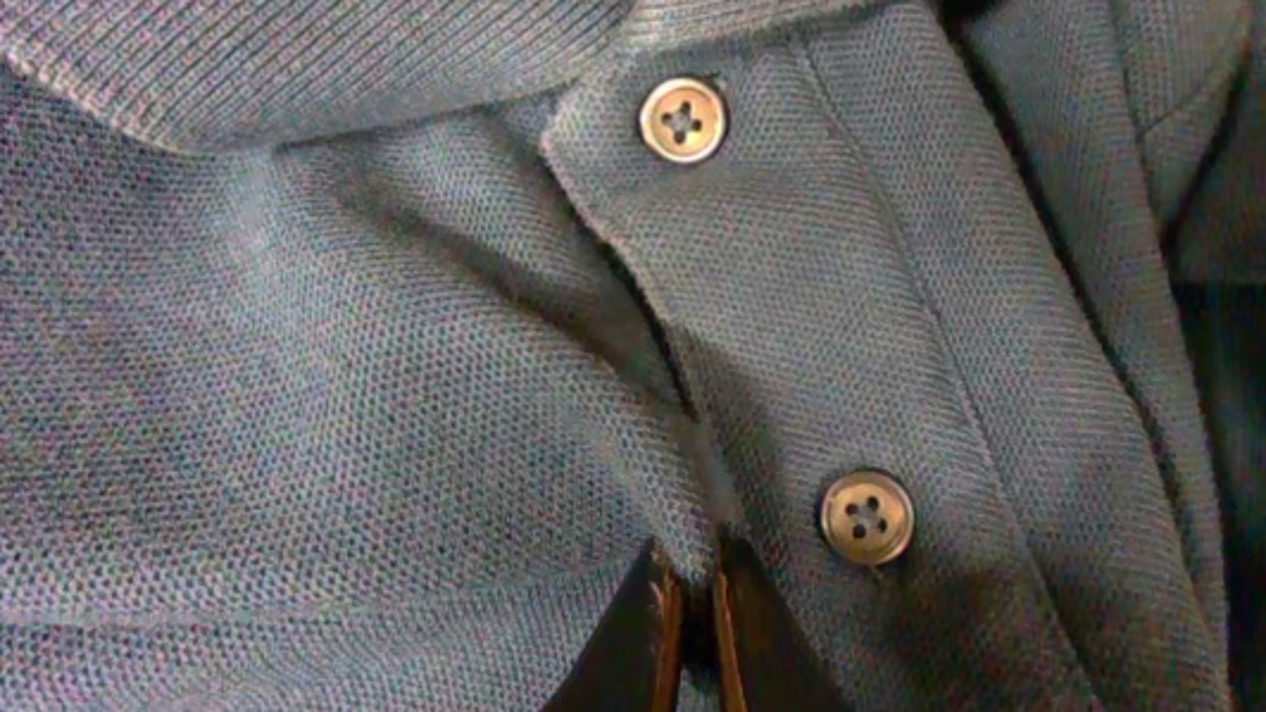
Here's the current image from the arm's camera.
To set a cup down as far from the shirt at (x=403, y=348) as possible, which side of the image should it go on, right or left?
A) right
B) left
Answer:
A)
To fix the centring error on the shirt at (x=403, y=348), should the camera be rotated left or right?
A) right
B) left
Answer:
B)
